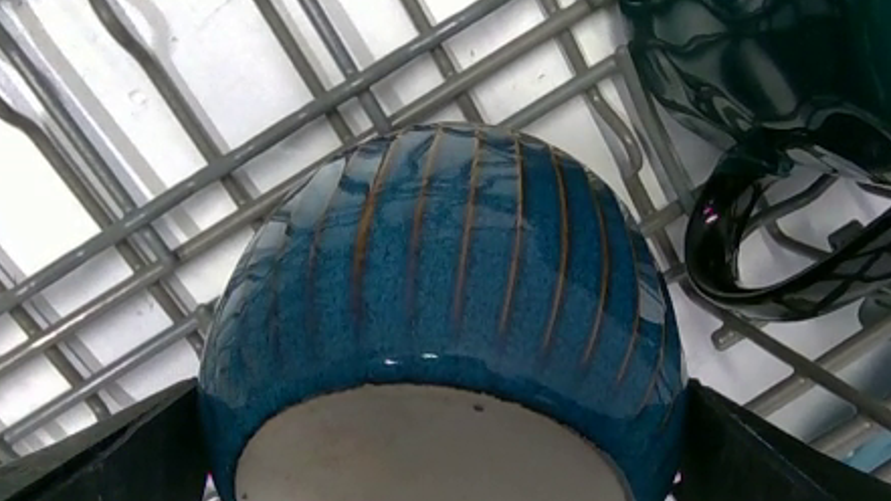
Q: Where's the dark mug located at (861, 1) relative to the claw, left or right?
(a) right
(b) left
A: a
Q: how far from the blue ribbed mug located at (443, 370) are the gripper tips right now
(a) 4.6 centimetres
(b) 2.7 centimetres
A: a
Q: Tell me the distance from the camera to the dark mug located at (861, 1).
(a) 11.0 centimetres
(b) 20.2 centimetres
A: a
